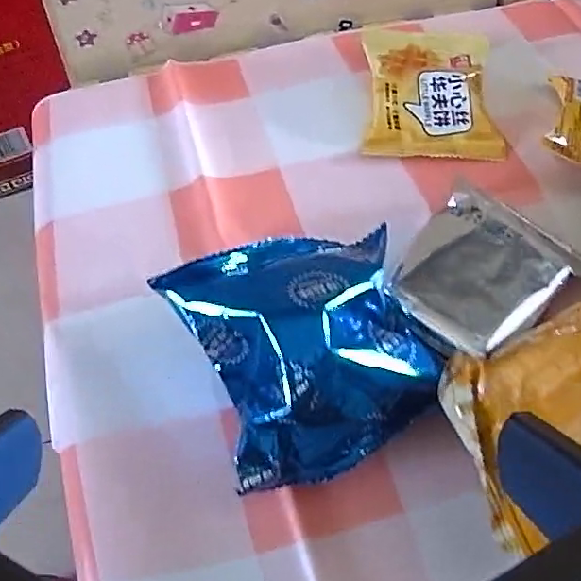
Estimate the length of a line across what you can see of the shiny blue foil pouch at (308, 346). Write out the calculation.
True size: about 8.1 cm
Edges: (262, 240), (359, 463)
Size in the image = sqrt((359 - 262)^2 + (463 - 240)^2) = 243 px
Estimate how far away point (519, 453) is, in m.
0.119
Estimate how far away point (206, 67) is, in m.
0.374
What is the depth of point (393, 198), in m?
0.306
